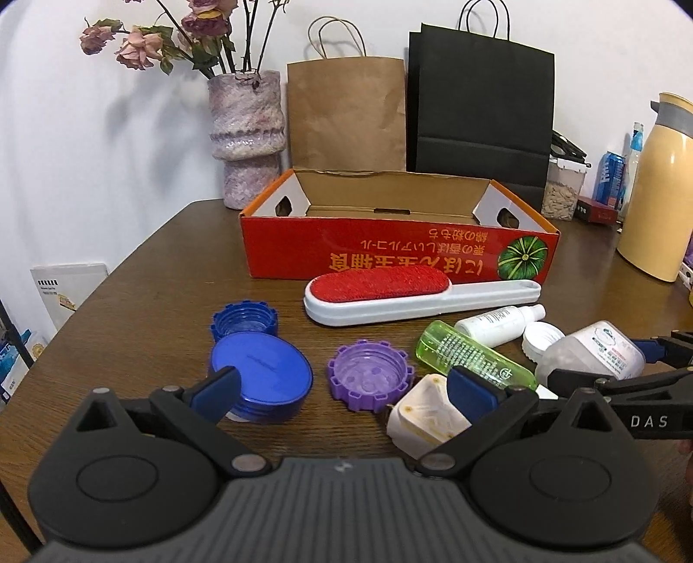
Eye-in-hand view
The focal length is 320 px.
Query: If a spotlight sweeping sideways lit the blue cap @ x=246, y=315 first and then the green bottle @ x=444, y=348, which way was it moving, left or right?
Result: right
Query: If the blue cap @ x=246, y=315 slides right in the image, does the sideways gap between it and the purple cap @ x=369, y=376 get smaller?
Result: yes
Query: From the camera's view, the white cap @ x=540, y=335 is on which side of the purple cap @ x=369, y=376: left or right?
Result: right
